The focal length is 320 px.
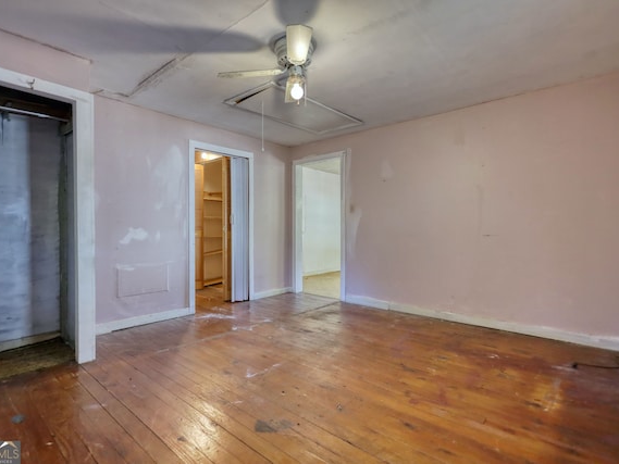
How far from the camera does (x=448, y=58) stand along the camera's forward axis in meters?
2.59

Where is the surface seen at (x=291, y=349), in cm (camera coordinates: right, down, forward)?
(-18, 108, 292)

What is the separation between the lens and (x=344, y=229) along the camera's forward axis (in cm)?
484

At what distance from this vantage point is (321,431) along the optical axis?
1.74 meters

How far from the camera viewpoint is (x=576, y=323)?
3139 mm

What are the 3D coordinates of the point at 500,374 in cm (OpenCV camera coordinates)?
(146, 109, 248)

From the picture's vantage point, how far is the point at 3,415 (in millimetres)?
1791

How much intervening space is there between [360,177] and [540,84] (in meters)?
2.21

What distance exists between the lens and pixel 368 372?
2478 mm

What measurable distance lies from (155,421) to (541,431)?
216 cm

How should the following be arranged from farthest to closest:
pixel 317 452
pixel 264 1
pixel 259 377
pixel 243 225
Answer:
pixel 243 225, pixel 259 377, pixel 264 1, pixel 317 452

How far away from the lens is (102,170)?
329 cm

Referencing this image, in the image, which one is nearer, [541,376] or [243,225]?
[541,376]

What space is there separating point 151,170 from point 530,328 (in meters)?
4.52

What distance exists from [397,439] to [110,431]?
1552mm

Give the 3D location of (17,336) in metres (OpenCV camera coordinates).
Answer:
(-2.73, 0.98, 2.87)

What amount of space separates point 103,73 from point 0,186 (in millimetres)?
1385

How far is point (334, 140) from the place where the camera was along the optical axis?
16.1 feet

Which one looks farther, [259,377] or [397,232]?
[397,232]

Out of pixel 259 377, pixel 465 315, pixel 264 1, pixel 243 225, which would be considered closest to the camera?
pixel 264 1

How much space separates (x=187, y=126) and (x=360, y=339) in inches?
131

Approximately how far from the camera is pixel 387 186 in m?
4.40

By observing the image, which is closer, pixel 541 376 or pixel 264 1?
pixel 264 1
